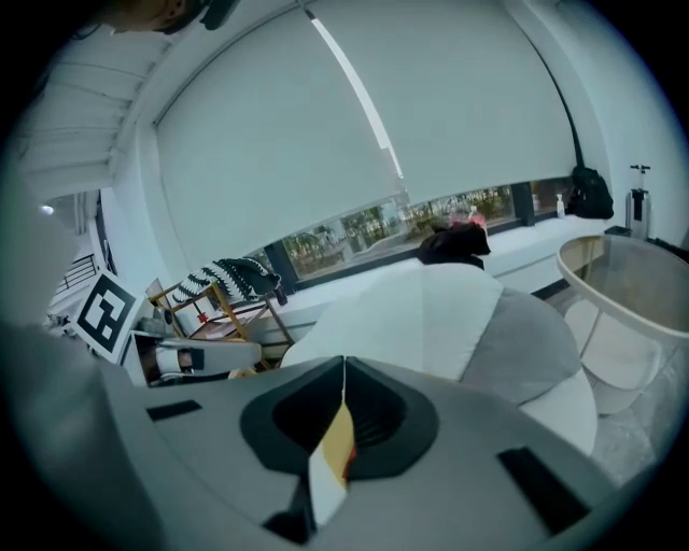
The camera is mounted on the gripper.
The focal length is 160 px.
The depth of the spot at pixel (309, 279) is 109.5 centimetres.
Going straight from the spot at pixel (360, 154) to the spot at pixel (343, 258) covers 65.0 centimetres.
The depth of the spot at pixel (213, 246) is 100.3 centimetres.
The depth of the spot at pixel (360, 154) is 68.1 centimetres.
